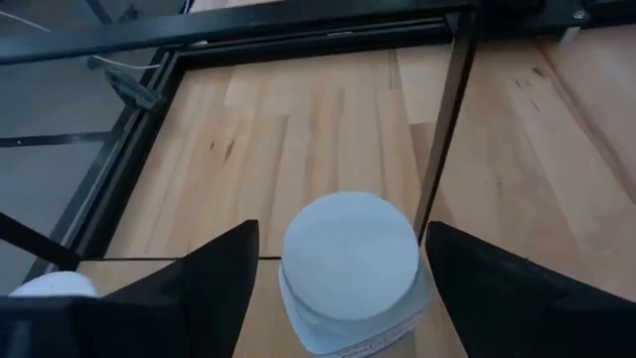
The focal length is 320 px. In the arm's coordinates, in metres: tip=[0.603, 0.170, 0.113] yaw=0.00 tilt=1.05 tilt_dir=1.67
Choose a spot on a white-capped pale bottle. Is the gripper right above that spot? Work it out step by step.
White-capped pale bottle: pixel (350, 261)
Going straight down, the gripper lands at: (349, 238)
Offset right in the image ≈ 0.001 m
Offset up in the image ≈ -0.019 m
Image right, in the arm's axes = (cos(yaw), sin(yaw)) = (cos(0.00), sin(0.00)) = (1.000, 0.000)
Image up, in the arm's axes = (-sin(yaw), cos(yaw)) = (0.000, 1.000)
Move = offset right × image right + offset up × image up = 0.001 × (1.000, 0.000) + (-0.019) × (0.000, 1.000) = (0.001, -0.019) m
Target = tip + move = (0.603, 0.170) + (0.001, -0.019) = (0.604, 0.151) m
Length of the move = √(0.001² + (-0.019)²) = 0.019 m
Lined up (within 0.02 m)? 0.019 < 0.02, so yes
